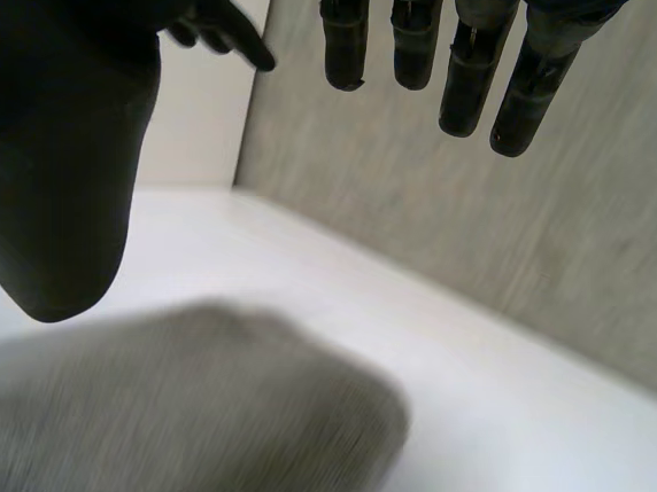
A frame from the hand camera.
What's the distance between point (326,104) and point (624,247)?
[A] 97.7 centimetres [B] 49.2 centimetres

B

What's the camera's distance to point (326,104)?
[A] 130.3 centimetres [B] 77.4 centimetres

B

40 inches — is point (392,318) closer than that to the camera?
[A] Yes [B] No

A

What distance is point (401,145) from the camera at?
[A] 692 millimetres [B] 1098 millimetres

A

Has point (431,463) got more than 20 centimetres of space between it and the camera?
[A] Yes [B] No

A

